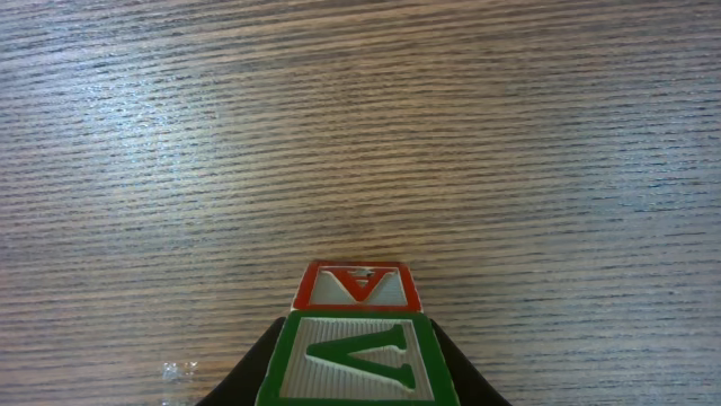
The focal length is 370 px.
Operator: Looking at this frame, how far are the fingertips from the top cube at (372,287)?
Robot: 1.4 cm
